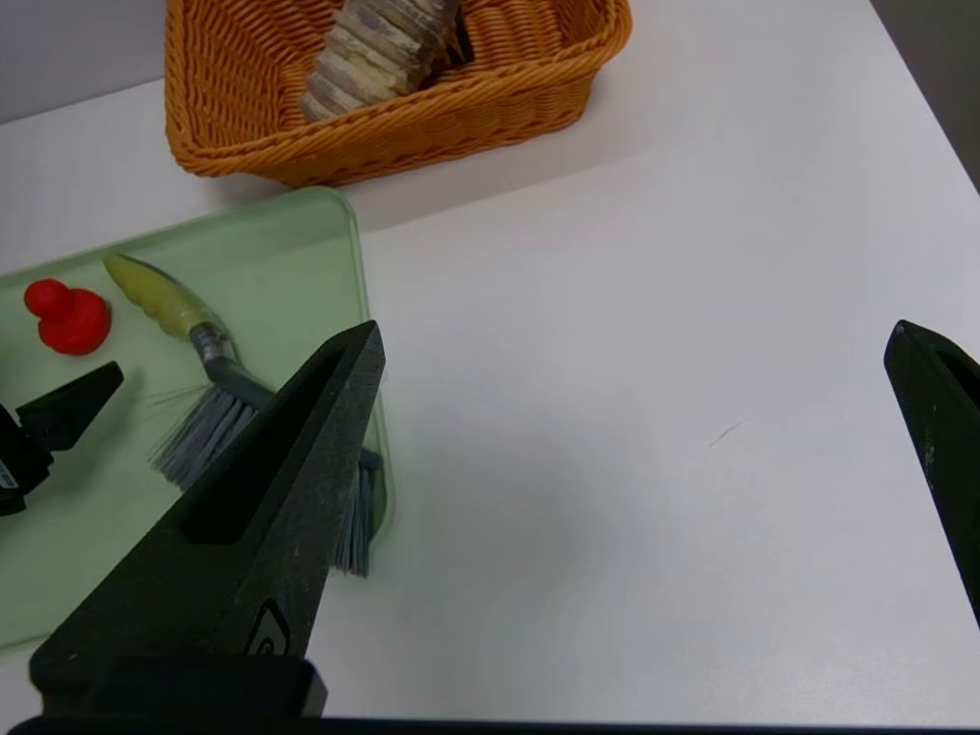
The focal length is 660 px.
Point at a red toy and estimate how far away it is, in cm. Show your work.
Position in the image: (72, 312)
Opposite edges: (55, 351), (74, 289)
Span in the image = sqrt((74 - 55)**2 + (351 - 289)**2) = 65 px
Actual span ~ 4.3 cm
Distance = focal length * actual span / span in the image = 660 * 4.3 / 65 = 43.7 cm
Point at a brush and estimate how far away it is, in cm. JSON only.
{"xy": [236, 396], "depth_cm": 39.0}
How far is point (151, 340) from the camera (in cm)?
45.6
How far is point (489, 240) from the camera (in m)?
0.457
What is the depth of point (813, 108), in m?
0.464
